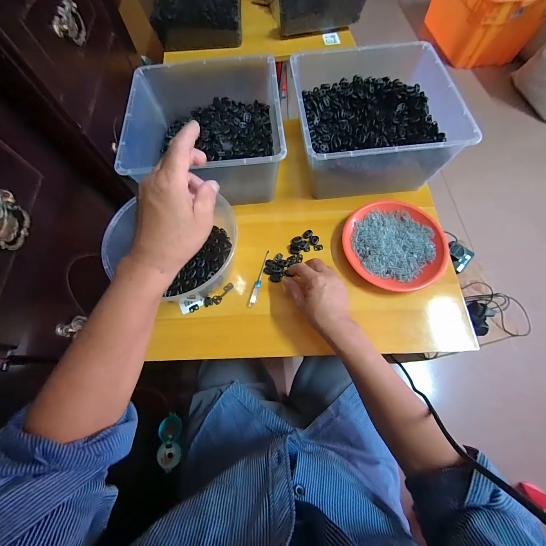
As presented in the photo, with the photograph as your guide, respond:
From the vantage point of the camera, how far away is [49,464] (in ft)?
0.696

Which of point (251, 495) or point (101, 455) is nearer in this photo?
point (101, 455)

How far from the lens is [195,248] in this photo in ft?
0.862

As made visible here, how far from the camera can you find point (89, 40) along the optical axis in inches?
17.62

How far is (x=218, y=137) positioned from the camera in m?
0.556

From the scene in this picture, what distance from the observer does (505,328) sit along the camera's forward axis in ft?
2.287

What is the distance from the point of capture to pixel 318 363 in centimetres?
54.8

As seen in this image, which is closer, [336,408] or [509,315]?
[336,408]

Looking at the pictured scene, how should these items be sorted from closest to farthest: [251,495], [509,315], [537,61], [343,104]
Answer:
[251,495]
[343,104]
[509,315]
[537,61]

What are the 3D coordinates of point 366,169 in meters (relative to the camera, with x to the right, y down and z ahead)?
(0.182, -0.201, 0.488)

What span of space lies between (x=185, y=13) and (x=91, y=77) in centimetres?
47.5

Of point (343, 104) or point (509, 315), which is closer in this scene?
point (343, 104)

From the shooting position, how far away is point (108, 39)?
20.19 inches

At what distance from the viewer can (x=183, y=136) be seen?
254mm

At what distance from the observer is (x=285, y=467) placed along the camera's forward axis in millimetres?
284

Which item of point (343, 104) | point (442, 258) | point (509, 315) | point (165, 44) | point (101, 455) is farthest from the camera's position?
point (165, 44)

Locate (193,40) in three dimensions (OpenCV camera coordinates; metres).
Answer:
(-0.248, -0.725, 0.781)

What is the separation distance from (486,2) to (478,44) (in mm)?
183

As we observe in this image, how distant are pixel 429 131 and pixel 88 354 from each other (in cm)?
68.4

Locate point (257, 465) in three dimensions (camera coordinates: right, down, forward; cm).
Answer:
(-1.8, 23.2, 30.2)

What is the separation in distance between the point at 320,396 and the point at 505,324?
591 mm

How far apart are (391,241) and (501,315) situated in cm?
48.0

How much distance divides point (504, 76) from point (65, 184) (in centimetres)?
234.6
